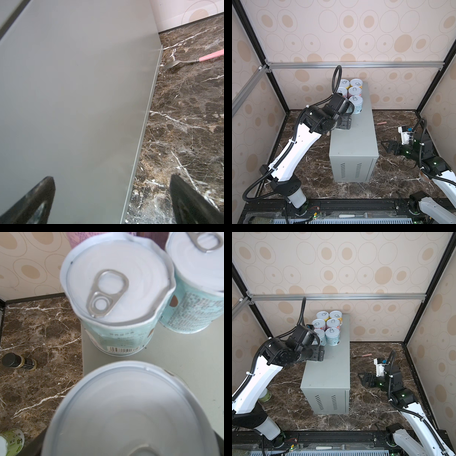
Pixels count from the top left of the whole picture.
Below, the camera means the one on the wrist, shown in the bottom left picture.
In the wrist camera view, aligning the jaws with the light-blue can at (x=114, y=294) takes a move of 0.7 cm to the left and 7.9 cm up.
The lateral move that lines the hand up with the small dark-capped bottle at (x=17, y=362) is 33.3 cm to the left.
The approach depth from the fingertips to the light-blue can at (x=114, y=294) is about 2.2 cm.
